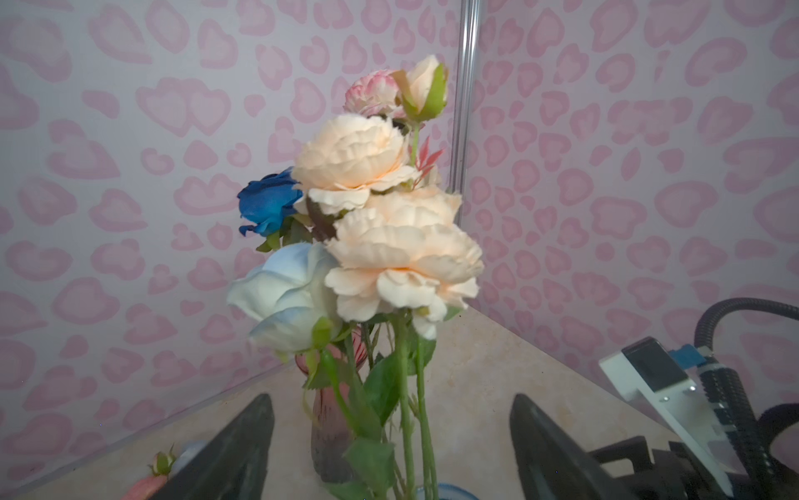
L/R of the vase located at column 331, row 436 w.r.t. gripper	left
L/R of the green stem located at column 403, row 376 w.r.t. gripper	right
depth of the green stem located at column 403, row 376	0.17m
EE-frame vertical error the vase located at column 331, row 436	0.30m down
the vase located at column 331, row 436 approach-axis distance ahead of gripper	0.18m
